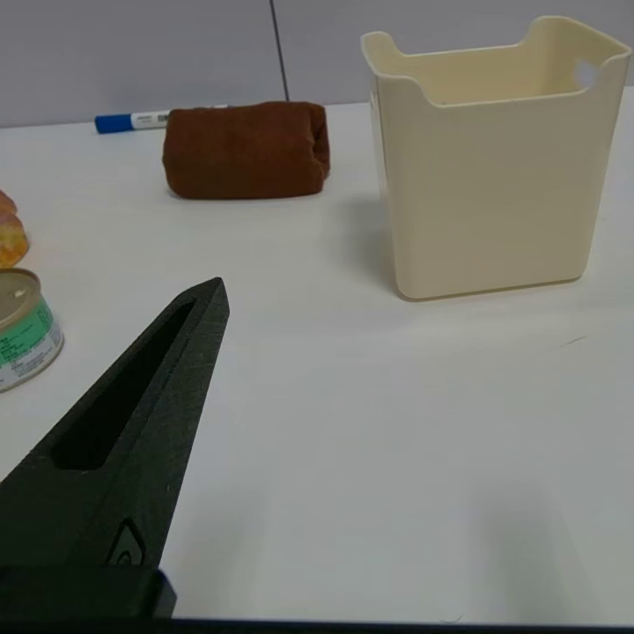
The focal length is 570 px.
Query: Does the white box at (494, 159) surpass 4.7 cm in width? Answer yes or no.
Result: yes
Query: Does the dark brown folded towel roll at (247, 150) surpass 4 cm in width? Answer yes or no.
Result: yes
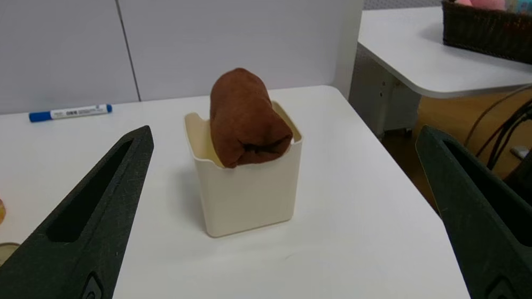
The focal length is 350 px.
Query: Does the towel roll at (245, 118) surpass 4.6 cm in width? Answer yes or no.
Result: yes
